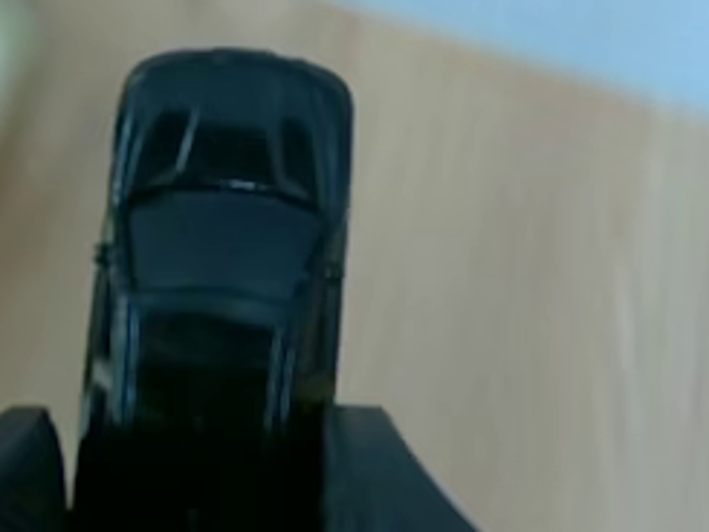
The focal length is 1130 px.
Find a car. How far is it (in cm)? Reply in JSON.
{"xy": [218, 261], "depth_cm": 11.5}
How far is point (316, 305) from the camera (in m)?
0.12
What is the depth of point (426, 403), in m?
0.27
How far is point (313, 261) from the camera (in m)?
0.12
